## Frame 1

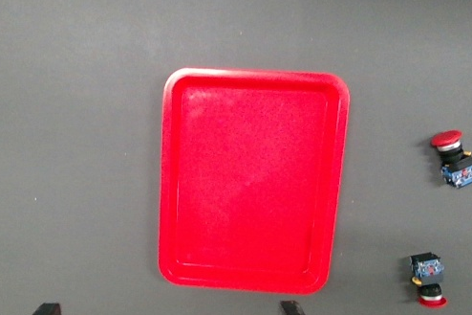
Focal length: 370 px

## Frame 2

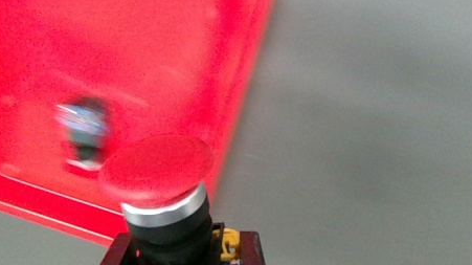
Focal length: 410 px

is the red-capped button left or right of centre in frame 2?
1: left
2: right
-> 1: left
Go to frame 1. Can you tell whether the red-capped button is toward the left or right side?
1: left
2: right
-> 2: right
